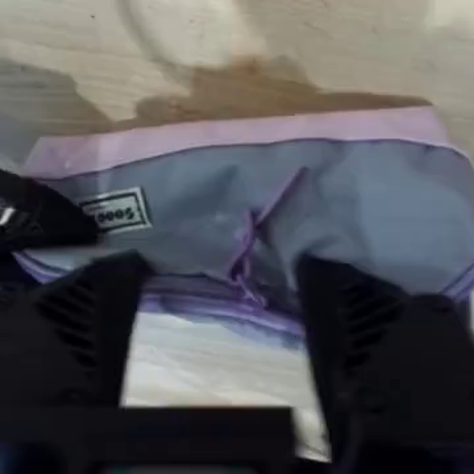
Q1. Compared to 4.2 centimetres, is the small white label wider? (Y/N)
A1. N

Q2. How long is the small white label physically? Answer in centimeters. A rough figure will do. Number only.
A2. 3

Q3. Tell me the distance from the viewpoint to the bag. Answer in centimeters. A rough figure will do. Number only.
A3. 23

